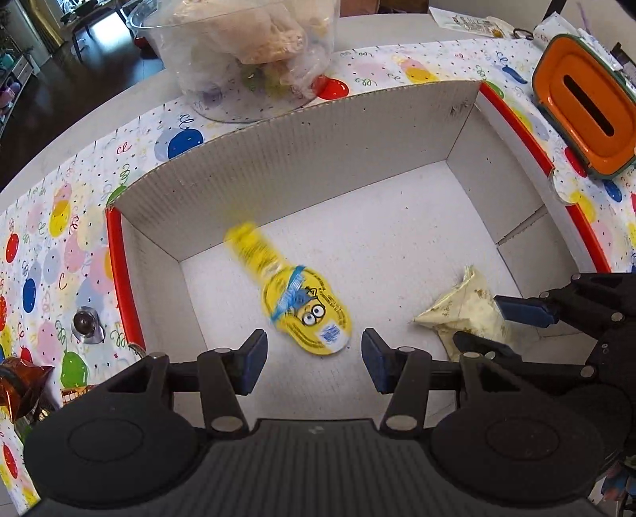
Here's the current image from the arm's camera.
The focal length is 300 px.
For this image, determine the depth of the box at pixel column 318, row 131. Report lengths in mm. Answer in JSON.
Answer: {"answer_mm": 180}
What distance separates the spot at column 373, row 346 from the camera in mm? Answer in JSON.
Answer: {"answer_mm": 127}
Please determine how far apart the spot at column 183, row 168 and the box at pixel column 318, row 131 are. Report lengths in mm. Answer in JSON.
Answer: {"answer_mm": 88}
I want to know how far the spot at column 183, row 168 is from the camera. Report lengths in mm. Answer in JSON.
Answer: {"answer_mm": 160}
The spot at column 246, row 133 and the spot at column 148, row 333: distance in mm? Answer in JSON.
Answer: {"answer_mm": 125}
